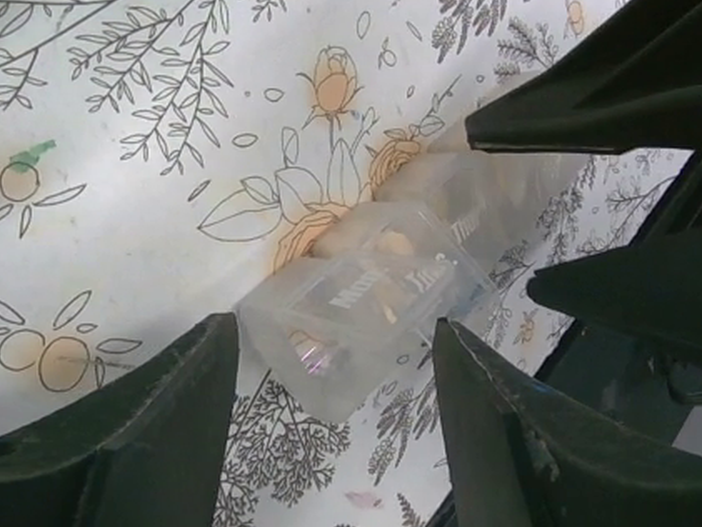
distance from camera to point 145,506? Measure in cm.
Approx. 7.9 cm
distance from camera to point 391,200? Measure in cm.
Approx. 19.8 cm
distance from camera to point 254,441? Measure in cm.
Approx. 18.5 cm
distance from camera to point 190,297? Measure in cm.
Approx. 16.7 cm
